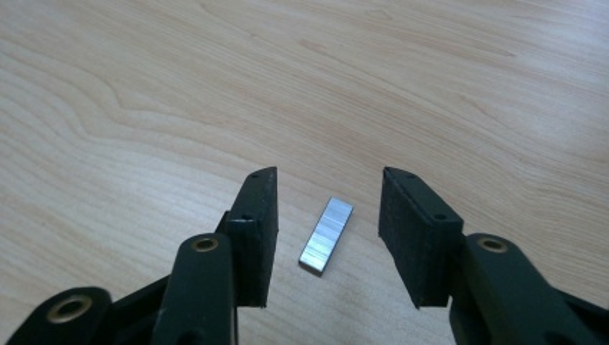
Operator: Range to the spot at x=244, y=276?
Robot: Looks like 0.076 meters.
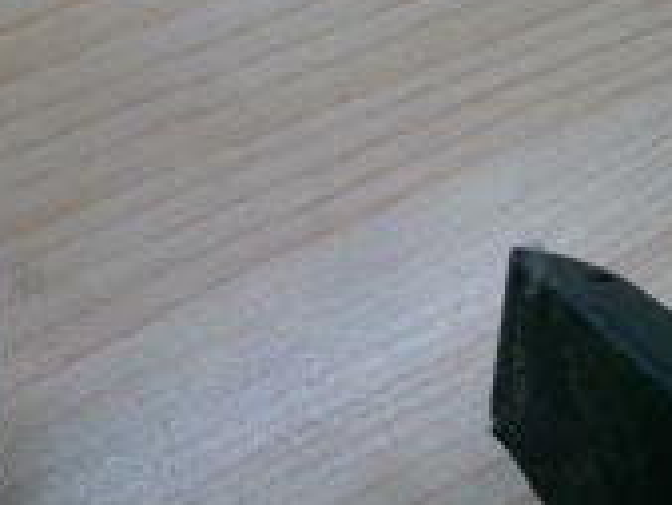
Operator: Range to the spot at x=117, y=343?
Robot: Looks like 0.128 meters.
